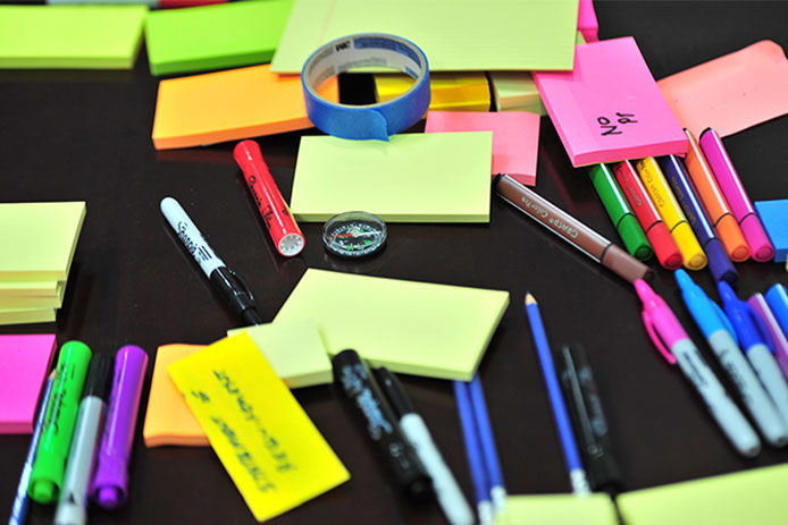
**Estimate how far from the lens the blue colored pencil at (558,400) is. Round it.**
About 71 cm

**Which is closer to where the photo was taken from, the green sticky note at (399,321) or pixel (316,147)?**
The green sticky note at (399,321)

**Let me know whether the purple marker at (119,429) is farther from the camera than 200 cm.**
Nope

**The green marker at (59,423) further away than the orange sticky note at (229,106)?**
Nope

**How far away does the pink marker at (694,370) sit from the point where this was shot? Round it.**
About 71 cm

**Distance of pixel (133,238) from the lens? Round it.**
About 85 cm

